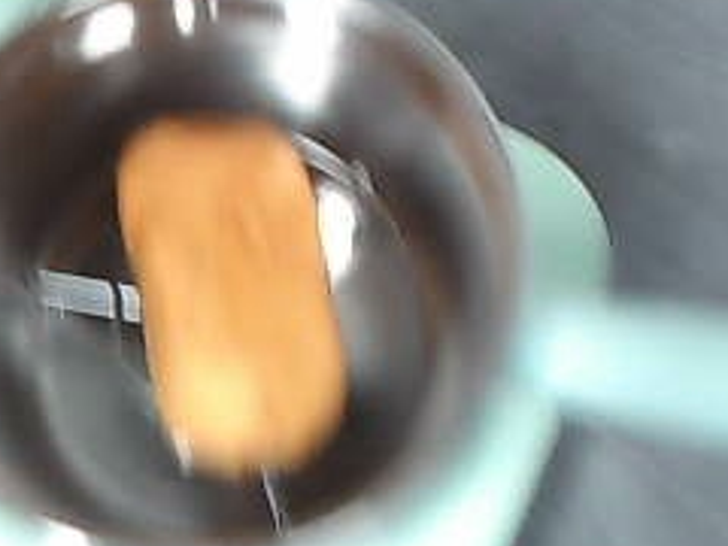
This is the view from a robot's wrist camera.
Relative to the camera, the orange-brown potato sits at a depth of 32.4cm.
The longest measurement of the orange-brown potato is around 8.8cm.
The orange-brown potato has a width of 4.4cm.
